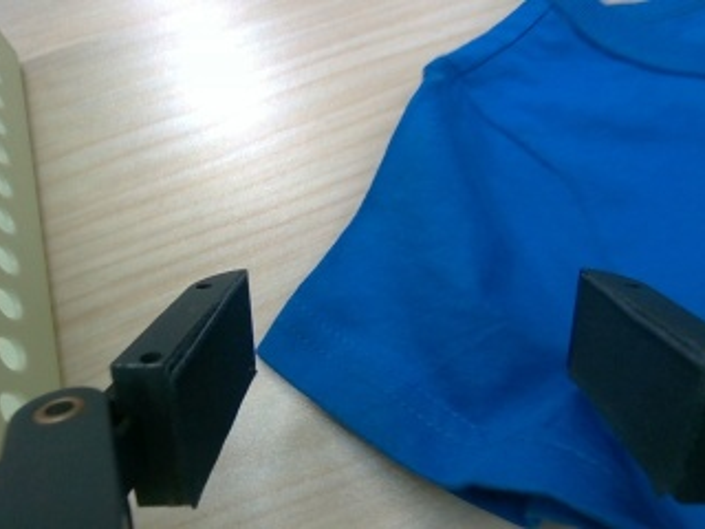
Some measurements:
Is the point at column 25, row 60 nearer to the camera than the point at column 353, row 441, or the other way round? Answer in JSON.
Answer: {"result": "point at column 353, row 441"}
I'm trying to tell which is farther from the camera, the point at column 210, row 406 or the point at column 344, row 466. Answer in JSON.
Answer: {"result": "point at column 344, row 466"}
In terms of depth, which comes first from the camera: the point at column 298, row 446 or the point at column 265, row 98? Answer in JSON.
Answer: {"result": "point at column 298, row 446"}
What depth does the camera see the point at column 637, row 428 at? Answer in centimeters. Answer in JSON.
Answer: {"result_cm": 7.5}
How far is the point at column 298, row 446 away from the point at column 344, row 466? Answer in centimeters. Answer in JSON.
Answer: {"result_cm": 1.3}
